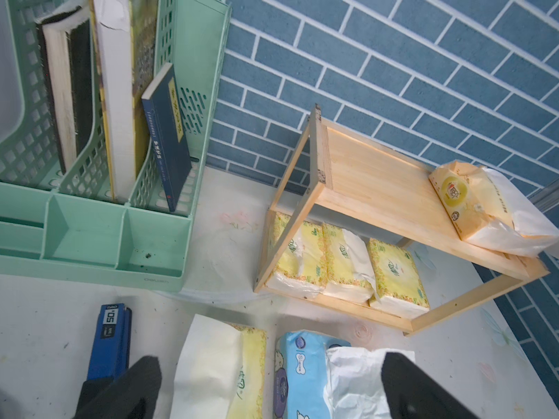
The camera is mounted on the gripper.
Camera-to-point <416, 368> range (centimetres)? Round it.
It's roughly 8 cm from the lens.
Tell me the distance from the viewpoint to point <249, 202>. I need it in centimetres. Round it.
Estimated at 51 cm.
Estimate depth: point <151, 73>. I need it in centimetres. Round it.
33 cm or so.
Measure how far point <132, 119> and point <112, 167> are from each other. I need it in centimetres. Round it.
Around 9 cm.
the depth at point <112, 167> (centimetres)? Round it.
That's 34 cm.
For this image, is point <214, 239> less than 100 cm away from the camera?
Yes
